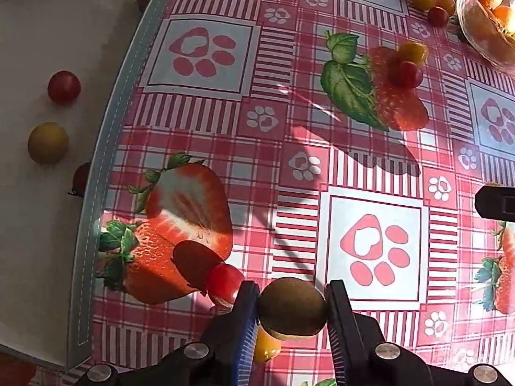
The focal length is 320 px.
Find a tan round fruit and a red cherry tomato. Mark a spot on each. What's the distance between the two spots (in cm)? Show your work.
Tan round fruit: at (47, 141), depth: about 14.7 cm
Red cherry tomato: at (224, 280), depth: about 16.1 cm
Gap across the image: about 13.3 cm
Depth gap = 16.1 - 14.7 = 1.4 cm
Distance = sqrt(gap across the image^2 + depth gap^2) = sqrt(13.3^2 + 1.4^2) = 13.4 cm
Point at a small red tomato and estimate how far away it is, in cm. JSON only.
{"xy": [64, 86], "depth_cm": 16.0}
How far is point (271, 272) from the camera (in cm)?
18.4
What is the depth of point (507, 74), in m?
0.263
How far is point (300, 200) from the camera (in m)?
0.195
